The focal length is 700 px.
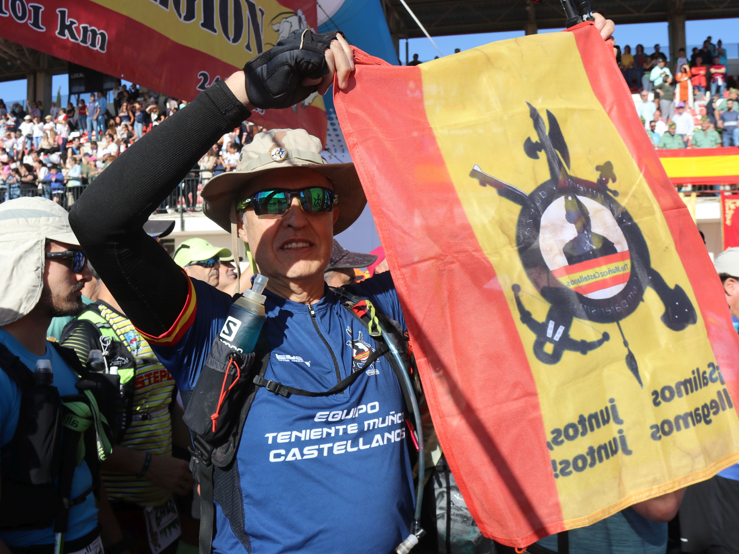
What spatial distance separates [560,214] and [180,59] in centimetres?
289

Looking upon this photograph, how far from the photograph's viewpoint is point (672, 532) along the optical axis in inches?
169

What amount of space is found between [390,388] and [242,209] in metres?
0.64

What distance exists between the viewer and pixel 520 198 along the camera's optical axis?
1.77 m

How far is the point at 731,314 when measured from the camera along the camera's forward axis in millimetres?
3781

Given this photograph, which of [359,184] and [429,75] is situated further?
[359,184]

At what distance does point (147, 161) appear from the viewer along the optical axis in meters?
1.56

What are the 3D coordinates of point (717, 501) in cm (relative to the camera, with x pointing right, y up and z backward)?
(166, -107, -328)

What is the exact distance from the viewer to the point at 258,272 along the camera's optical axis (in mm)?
1969

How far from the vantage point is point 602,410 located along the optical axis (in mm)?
1686

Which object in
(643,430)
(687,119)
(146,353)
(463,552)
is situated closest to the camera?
(643,430)

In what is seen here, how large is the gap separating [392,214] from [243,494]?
77 centimetres

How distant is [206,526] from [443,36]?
85.7 feet

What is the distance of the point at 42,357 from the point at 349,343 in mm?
1132

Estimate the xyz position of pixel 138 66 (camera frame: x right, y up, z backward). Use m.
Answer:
(-1.20, 1.10, -3.66)

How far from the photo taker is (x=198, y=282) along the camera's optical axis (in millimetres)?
1849

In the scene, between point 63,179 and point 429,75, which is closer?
point 429,75

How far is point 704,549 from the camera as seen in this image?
10.8 feet

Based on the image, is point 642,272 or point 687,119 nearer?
point 642,272

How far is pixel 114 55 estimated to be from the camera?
3494 mm

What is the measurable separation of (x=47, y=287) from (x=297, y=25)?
315cm

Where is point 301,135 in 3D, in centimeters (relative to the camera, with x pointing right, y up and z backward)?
(-19, 39, -196)

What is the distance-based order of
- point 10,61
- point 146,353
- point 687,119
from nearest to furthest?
point 146,353 < point 687,119 < point 10,61
